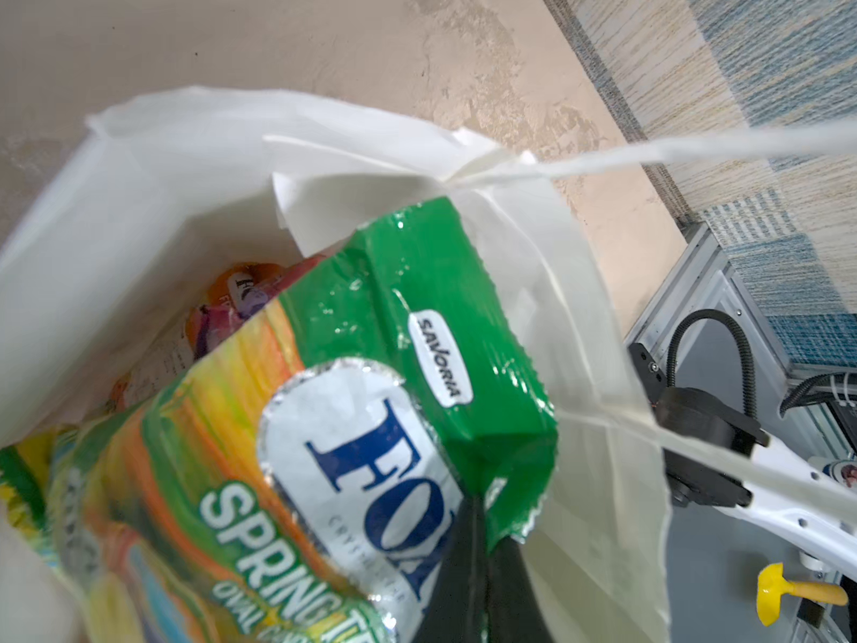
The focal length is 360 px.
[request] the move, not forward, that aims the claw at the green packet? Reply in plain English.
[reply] Needs 1.9 inches to the left and 0.7 inches up to point at the green packet.
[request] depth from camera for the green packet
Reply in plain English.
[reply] 3.1 inches.
